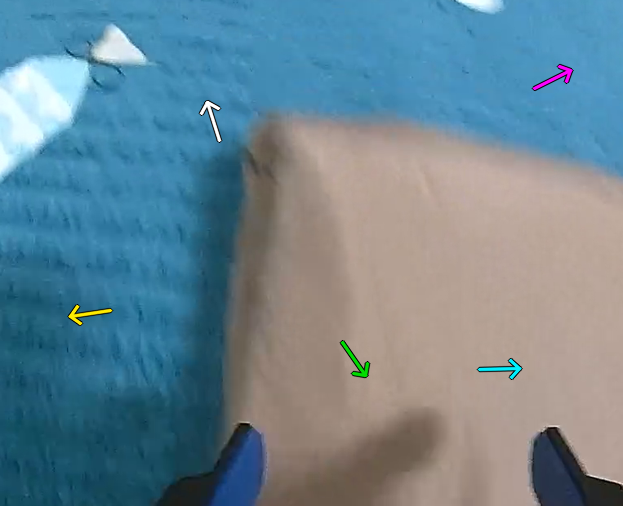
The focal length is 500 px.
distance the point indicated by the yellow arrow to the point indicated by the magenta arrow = 34 centimetres
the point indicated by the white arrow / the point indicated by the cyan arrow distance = 19 centimetres
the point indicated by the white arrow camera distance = 25 centimetres
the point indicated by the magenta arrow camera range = 30 centimetres
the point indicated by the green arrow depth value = 18 centimetres
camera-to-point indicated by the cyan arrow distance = 19 centimetres
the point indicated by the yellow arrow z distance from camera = 20 centimetres
